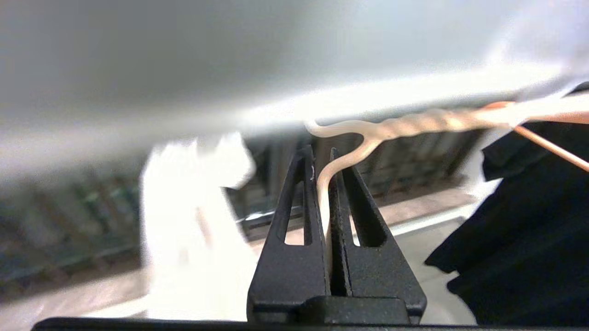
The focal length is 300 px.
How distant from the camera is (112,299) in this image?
3.524 ft

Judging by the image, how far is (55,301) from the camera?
1052mm

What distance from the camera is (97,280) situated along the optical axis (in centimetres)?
109.0

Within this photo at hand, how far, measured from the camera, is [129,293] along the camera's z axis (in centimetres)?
108.0

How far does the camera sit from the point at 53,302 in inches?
41.29
